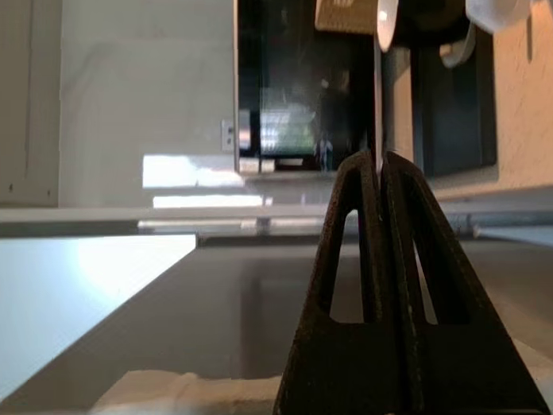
excess range of pixel <297, 161> relative to pixel <14, 269> = 28.5 cm
depth of pixel <295, 100> = 98.6 cm
camera depth of pixel <67, 135> = 142.7 cm
pixel <512, 8> distance from viewpoint = 45.5 cm
pixel <19, 324> distance to camera = 71.6 cm
